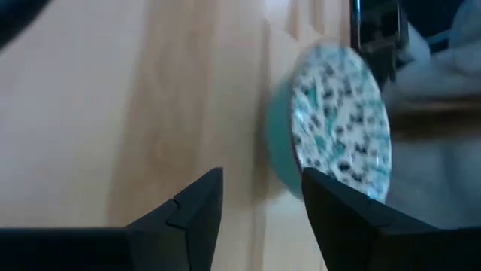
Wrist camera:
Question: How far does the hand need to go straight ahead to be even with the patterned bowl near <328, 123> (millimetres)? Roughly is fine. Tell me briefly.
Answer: Approx. 104 millimeters.

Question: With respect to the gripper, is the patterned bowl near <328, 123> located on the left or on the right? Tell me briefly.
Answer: Right, I think.

